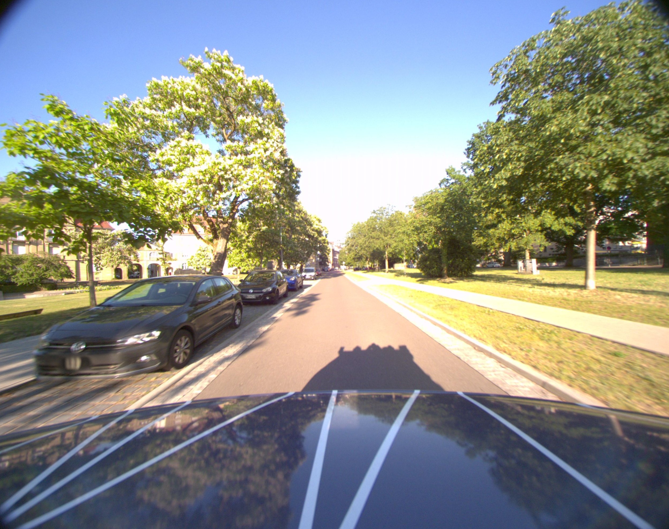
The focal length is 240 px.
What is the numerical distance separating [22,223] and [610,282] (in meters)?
24.1

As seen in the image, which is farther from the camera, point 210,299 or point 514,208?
point 514,208

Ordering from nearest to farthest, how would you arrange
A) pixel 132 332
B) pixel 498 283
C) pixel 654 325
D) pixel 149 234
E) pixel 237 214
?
pixel 132 332 → pixel 654 325 → pixel 149 234 → pixel 498 283 → pixel 237 214

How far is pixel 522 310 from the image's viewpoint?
728 centimetres

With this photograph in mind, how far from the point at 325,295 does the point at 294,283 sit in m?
3.15

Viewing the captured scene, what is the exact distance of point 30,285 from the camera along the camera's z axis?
36.8 m

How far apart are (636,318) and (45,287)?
61812 millimetres

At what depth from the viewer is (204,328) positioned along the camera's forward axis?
4600 mm

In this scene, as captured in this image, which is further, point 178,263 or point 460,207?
point 178,263

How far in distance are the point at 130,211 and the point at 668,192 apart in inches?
661

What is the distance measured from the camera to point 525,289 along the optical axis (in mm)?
11233

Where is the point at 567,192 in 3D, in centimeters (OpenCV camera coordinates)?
(960, -297, 1002)

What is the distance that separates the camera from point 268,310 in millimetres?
9583

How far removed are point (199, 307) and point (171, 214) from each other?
50.7ft

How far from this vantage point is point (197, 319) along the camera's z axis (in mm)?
4490

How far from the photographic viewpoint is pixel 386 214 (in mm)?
37852

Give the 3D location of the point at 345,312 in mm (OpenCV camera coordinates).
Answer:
(382, 1693, 8623)

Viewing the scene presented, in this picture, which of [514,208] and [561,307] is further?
[514,208]

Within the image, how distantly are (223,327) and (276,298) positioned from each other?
517cm

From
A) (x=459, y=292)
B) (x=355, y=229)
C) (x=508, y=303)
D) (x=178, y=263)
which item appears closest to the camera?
(x=508, y=303)

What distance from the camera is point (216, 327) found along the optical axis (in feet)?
16.8

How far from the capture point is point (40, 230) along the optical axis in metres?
8.25

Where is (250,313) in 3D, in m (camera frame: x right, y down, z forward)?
(-3.08, 1.81, 8.90)
